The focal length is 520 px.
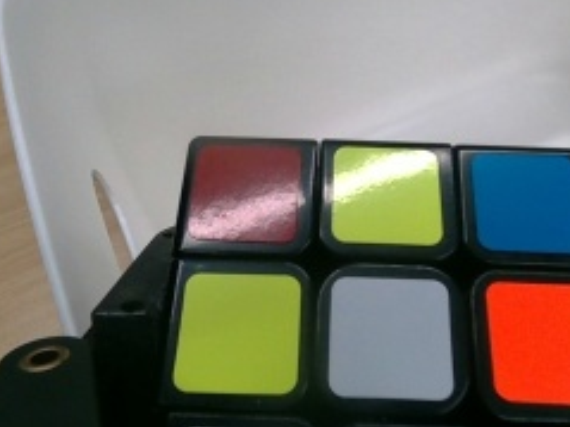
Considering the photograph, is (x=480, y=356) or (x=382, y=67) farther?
(x=382, y=67)

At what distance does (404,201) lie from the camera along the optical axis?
0.080 meters

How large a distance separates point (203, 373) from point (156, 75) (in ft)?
0.493

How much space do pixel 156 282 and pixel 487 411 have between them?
51mm

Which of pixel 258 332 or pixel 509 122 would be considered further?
pixel 509 122

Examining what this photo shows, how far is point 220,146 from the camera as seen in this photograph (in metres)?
0.087

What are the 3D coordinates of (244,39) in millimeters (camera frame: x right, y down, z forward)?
(-15, -67, 203)

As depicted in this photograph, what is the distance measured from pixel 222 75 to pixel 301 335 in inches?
6.34

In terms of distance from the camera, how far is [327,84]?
0.794 ft

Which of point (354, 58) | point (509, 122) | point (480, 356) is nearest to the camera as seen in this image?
point (480, 356)

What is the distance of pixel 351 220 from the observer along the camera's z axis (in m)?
0.079

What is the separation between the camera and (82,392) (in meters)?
0.061

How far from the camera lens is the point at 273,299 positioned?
74mm

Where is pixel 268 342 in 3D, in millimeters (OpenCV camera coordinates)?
(-2, 18, 71)

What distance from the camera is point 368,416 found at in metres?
0.065

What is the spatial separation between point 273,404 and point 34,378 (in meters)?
0.029

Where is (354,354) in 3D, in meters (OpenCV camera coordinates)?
(0.009, 0.019, 0.069)

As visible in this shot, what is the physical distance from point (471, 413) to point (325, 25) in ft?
0.594

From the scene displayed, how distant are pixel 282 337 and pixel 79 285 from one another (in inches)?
2.04

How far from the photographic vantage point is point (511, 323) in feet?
0.228

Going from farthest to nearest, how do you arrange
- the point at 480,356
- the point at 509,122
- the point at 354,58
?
the point at 509,122, the point at 354,58, the point at 480,356

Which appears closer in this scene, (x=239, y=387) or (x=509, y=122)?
(x=239, y=387)

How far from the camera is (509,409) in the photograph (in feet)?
0.210
